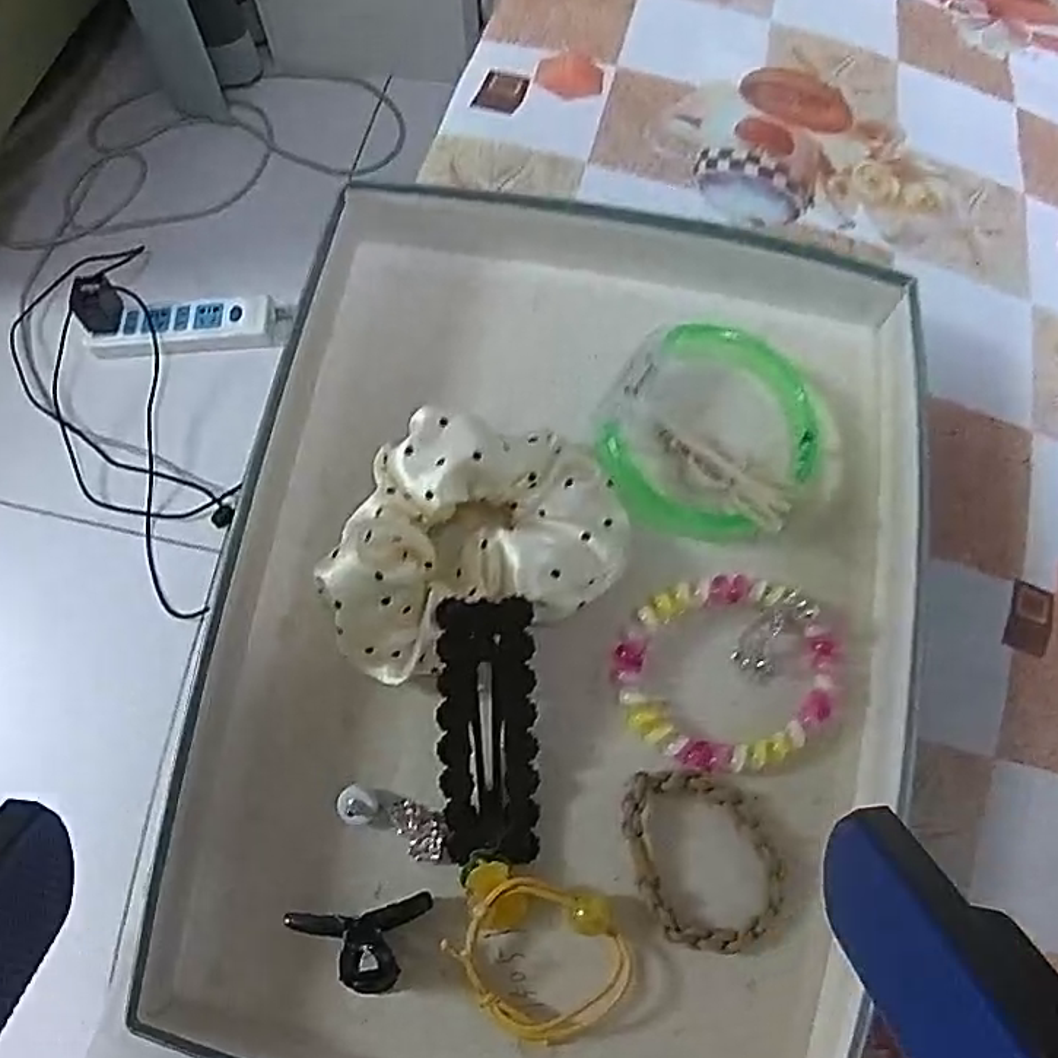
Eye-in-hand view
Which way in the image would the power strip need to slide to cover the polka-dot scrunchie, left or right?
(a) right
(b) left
(a) right
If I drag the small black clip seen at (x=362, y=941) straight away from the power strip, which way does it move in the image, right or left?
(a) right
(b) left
(a) right
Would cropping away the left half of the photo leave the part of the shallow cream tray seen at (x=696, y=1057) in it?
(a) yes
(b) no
(a) yes
